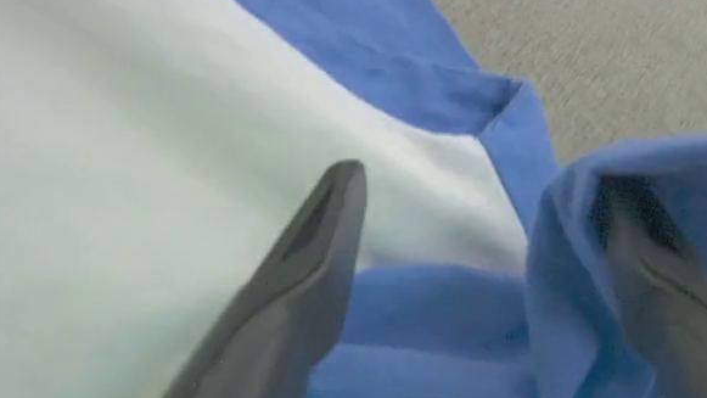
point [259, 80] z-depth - 5.6 inches.
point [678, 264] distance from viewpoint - 3.1 inches.
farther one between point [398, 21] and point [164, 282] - Point [398, 21].
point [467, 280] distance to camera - 5.6 inches.
